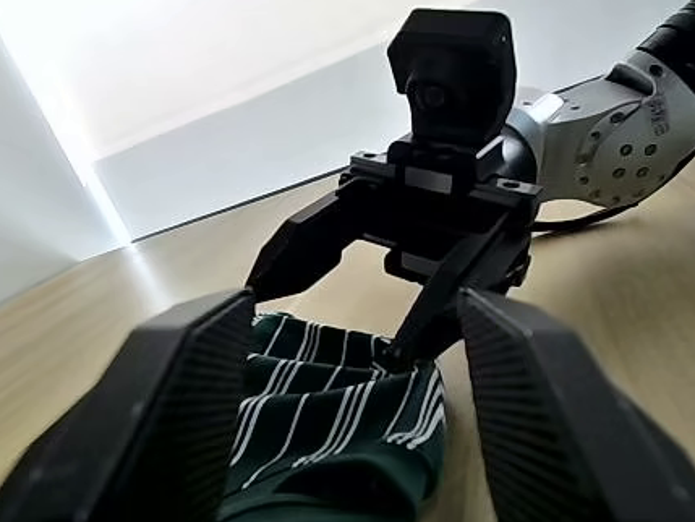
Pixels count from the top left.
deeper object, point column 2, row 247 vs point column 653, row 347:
point column 2, row 247
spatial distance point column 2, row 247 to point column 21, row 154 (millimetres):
164
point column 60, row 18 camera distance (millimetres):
804
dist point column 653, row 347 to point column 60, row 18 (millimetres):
958
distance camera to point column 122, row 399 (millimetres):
63
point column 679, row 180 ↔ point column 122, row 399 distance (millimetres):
357
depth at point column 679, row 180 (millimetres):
316
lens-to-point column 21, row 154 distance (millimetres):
828
